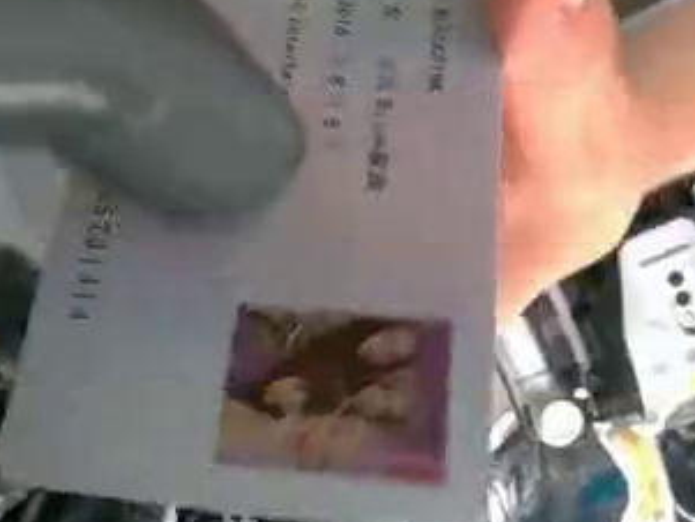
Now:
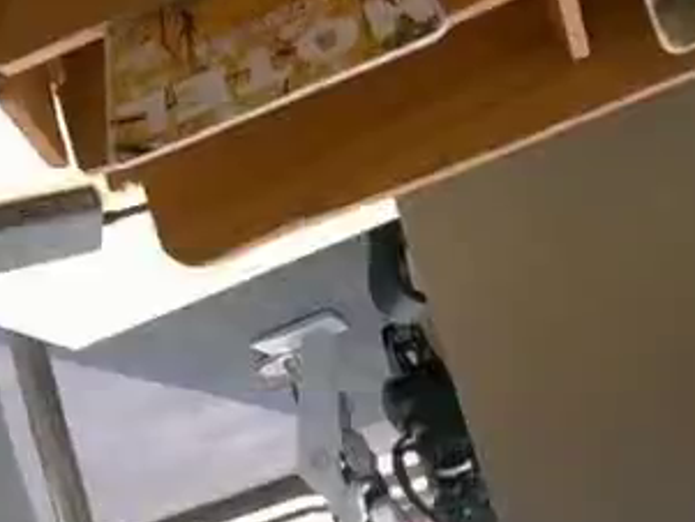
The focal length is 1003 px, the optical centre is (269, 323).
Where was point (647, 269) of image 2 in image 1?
out of view
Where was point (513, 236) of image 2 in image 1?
out of view
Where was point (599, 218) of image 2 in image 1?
out of view
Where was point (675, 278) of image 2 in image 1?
out of view
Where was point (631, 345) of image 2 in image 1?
out of view
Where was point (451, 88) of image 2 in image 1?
out of view
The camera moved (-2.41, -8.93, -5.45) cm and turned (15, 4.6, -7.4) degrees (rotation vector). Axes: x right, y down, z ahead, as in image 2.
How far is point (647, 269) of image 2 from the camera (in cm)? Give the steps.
Match in image 1: out of view, so can't triangulate
Depth by eye ≈ 35.9 cm
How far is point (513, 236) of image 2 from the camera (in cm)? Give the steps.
Match in image 1: out of view, so can't triangulate
Depth by eye ≈ 38.9 cm
